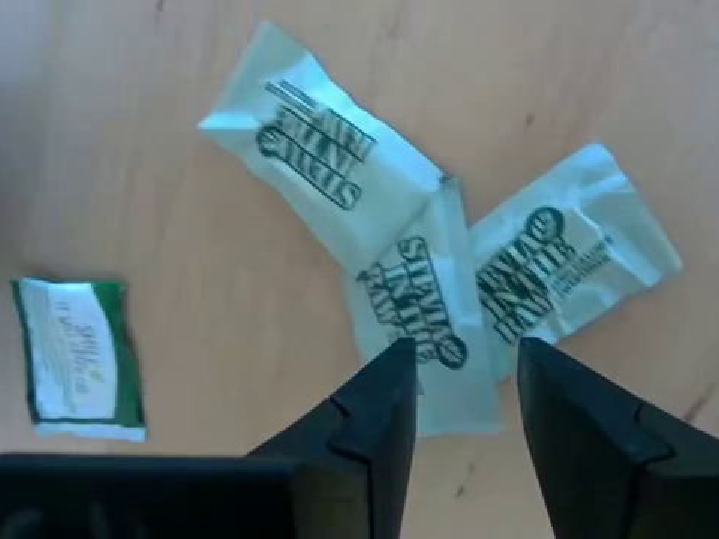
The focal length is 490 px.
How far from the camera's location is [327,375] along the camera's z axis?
13.5 centimetres

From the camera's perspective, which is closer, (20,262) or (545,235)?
(545,235)

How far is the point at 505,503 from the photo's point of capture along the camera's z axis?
0.123 metres

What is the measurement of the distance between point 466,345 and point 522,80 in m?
0.063

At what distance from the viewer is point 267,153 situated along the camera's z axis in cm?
13.0

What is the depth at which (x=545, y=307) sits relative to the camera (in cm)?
11.1

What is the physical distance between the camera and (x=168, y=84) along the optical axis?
13.8 cm

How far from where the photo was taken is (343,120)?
121 mm

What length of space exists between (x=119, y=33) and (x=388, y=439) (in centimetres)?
13.4

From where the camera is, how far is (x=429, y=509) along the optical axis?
0.131 m

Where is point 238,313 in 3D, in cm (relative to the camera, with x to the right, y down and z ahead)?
(-3.4, 1.3, 14.1)

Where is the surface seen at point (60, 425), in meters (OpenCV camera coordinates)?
(-0.099, 0.053, 0.171)

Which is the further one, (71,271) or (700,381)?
(71,271)

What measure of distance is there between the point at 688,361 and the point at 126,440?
0.541 ft

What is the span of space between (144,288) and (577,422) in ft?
0.418

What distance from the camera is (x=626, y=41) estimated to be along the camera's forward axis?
0.098 metres

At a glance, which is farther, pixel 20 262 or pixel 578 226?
pixel 20 262
